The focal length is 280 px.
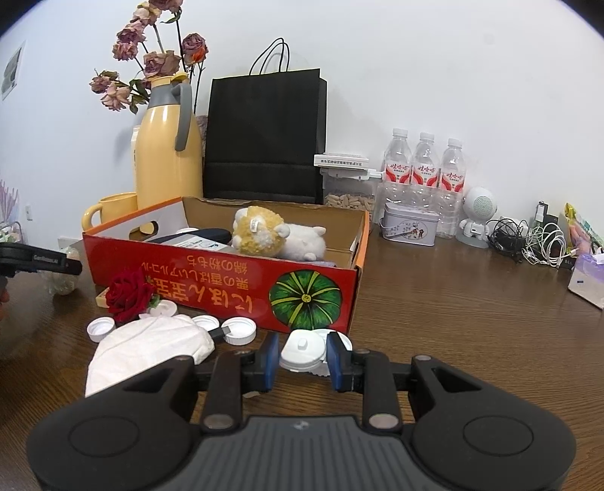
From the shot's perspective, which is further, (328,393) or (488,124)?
(488,124)

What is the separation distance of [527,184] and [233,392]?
77.7 centimetres

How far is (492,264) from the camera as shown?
0.446 m

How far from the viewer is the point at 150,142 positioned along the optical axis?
418 mm

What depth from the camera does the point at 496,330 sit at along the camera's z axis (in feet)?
0.835

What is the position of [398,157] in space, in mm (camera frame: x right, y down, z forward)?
(206, -246, 544)

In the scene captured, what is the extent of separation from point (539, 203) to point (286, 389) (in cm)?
73.4

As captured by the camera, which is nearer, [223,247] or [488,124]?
[223,247]

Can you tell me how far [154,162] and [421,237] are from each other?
1.710ft

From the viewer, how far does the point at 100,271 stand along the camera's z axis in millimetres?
281

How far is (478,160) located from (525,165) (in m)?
0.143

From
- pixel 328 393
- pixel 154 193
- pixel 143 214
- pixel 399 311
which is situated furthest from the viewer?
pixel 154 193

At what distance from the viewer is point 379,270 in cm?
38.8

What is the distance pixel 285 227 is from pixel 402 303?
0.154m

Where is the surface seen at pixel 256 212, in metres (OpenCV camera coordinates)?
(-0.048, -0.062, 0.285)

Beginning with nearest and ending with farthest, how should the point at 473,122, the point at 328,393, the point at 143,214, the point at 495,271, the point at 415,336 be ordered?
the point at 328,393 → the point at 415,336 → the point at 143,214 → the point at 495,271 → the point at 473,122

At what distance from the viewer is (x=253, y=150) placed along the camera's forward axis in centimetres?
54.0

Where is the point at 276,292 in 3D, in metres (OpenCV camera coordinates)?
(-0.021, 0.017, 0.227)

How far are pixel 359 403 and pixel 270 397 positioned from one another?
6.1 cm

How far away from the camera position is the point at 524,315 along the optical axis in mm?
281

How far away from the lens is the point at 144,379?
7.1cm

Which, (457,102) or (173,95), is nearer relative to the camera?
(173,95)

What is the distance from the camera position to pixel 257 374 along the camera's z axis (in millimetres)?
90
